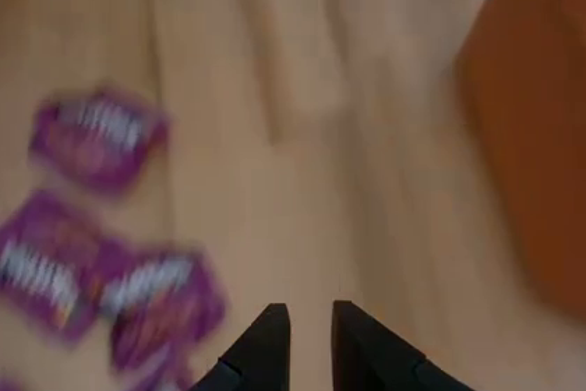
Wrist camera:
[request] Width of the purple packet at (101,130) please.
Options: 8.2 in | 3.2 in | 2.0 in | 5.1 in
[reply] 3.2 in
